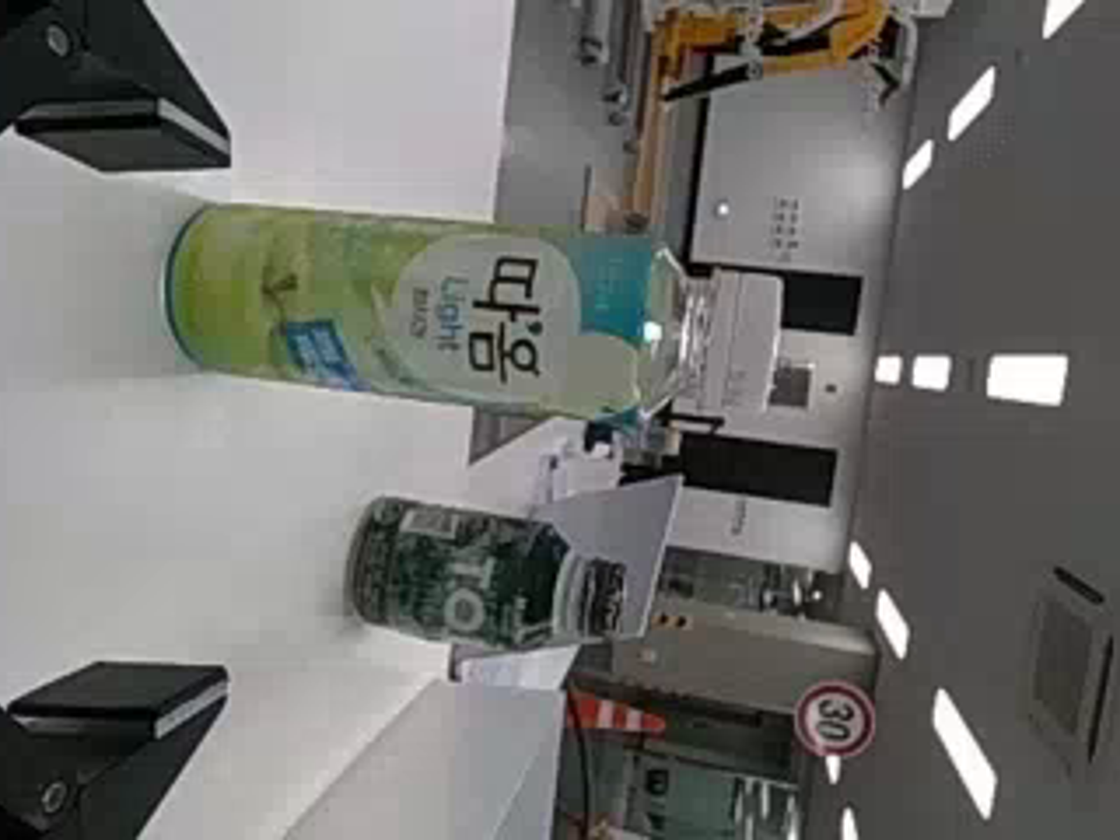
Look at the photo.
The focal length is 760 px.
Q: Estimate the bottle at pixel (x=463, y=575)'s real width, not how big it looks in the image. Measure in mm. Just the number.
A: 60
